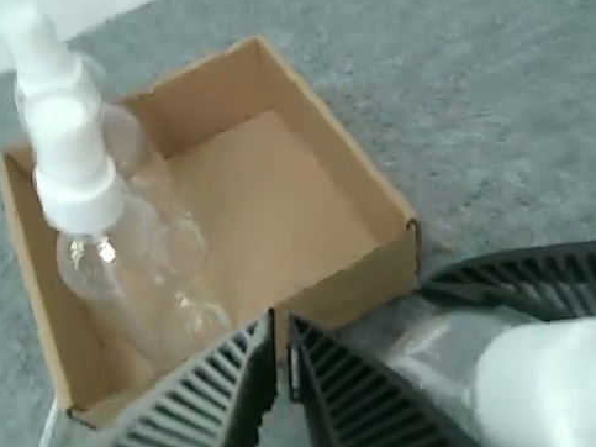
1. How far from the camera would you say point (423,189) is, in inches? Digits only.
10.7
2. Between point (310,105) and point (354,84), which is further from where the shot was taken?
point (354,84)
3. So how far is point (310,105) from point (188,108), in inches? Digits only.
2.9
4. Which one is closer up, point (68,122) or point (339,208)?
point (68,122)
